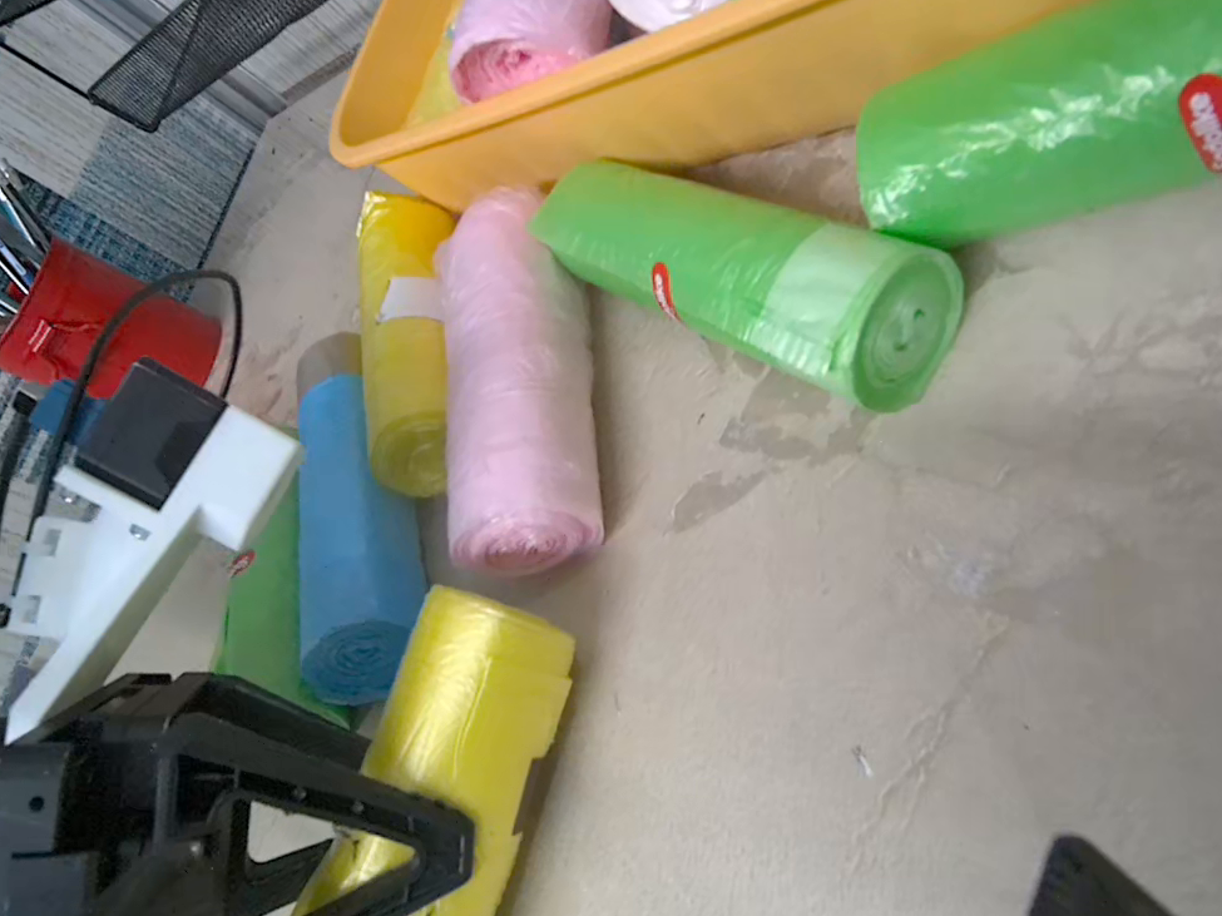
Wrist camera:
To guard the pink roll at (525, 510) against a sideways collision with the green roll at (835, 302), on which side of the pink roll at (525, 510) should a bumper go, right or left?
Right
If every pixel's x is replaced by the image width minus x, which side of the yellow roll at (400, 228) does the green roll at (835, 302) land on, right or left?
Left
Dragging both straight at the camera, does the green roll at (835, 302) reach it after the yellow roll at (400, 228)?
No
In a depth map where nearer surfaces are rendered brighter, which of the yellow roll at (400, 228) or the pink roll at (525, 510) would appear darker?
The yellow roll
